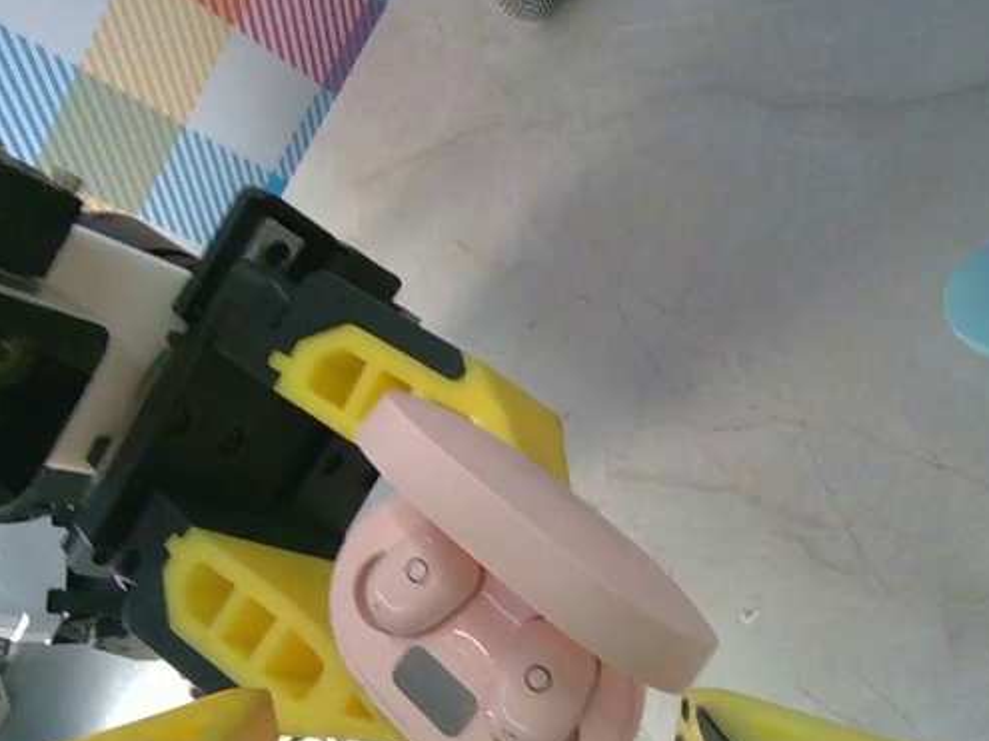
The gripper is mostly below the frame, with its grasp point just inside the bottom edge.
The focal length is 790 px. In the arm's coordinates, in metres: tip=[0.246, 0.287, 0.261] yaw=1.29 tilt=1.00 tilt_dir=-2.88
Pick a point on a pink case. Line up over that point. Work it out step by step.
Pink case: at (556, 560)
Spot straight below the gripper: (627, 726)
Gap right in the picture ≈ 0.011 m, after correcting for the viewing angle (in raw pixels, the point is left of the landing spot)
Gap up in the picture ≈ 0.020 m
Picture right, in the arm's axes = (cos(yaw), sin(yaw)) = (cos(1.29), sin(1.29)) = (0.277, 0.961)
Picture up, in the arm's axes = (-sin(yaw), cos(yaw)) = (-0.961, 0.277)
Move = gap right × picture right + gap up × picture up = 0.011 × (0.277, 0.961) + 0.020 × (-0.961, 0.277) = (-0.016, 0.016) m
Goal = tip + move = (0.246, 0.287) + (-0.016, 0.016) = (0.230, 0.303) m
Distance to move = √((-0.016)² + 0.016²) = 0.023 m
Lined up before the move (within 0.02 m)? 0.023 ≥ 0.02, so no
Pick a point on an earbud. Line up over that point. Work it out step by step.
Earbud: at (422, 580)
Spot straight below the gripper: (627, 726)
Gap right in the picture ≈ -0.028 m
Gap up in the picture ≈ 0.023 m
Picture right, in the arm's axes = (cos(yaw), sin(yaw)) = (cos(1.29), sin(1.29)) = (0.277, 0.961)
Picture up, in the arm's axes = (-sin(yaw), cos(yaw)) = (-0.961, 0.277)
Move = gap right × picture right + gap up × picture up = -0.028 × (0.277, 0.961) + 0.023 × (-0.961, 0.277) = (-0.030, -0.021) m
Goal = tip + move = (0.246, 0.287) + (-0.030, -0.021) = (0.216, 0.266) m
Distance to move = √((-0.030)² + (-0.021)²) = 0.037 m
Lined up before the move (within 0.02 m)? 0.037 ≥ 0.02, so no
